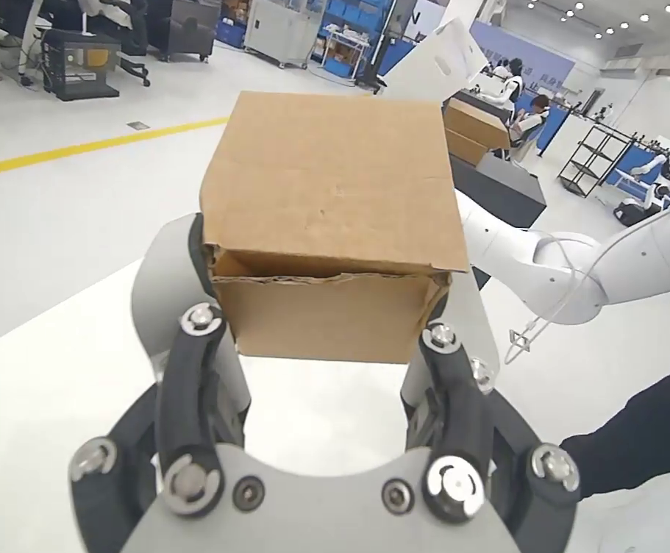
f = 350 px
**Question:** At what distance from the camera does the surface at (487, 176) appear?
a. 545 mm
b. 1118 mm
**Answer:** b.

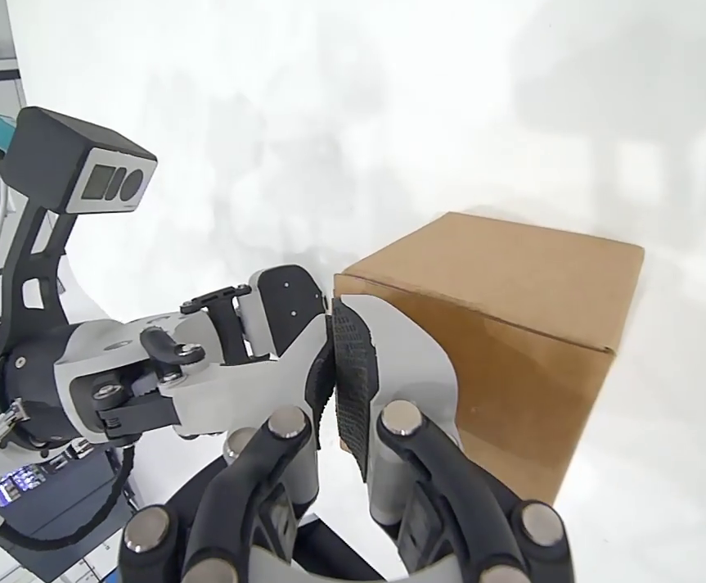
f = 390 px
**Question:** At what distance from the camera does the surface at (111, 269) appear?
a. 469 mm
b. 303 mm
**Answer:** a.

